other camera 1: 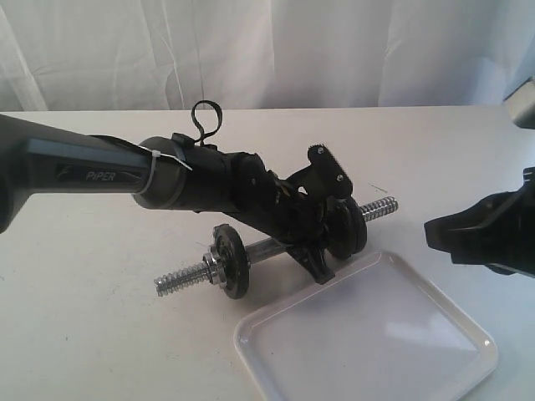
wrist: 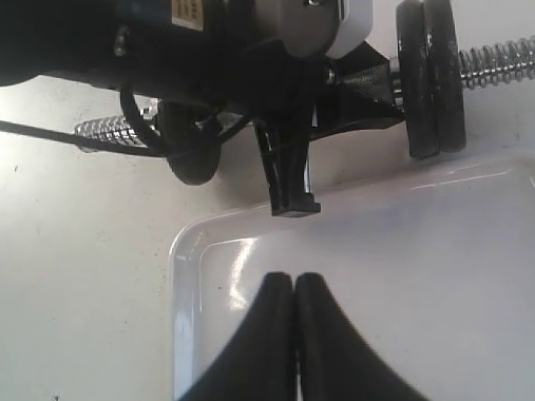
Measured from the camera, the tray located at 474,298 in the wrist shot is 301mm away.
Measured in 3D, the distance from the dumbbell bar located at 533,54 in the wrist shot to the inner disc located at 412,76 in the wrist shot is 72mm.
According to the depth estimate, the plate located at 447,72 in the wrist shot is 266mm from the camera.
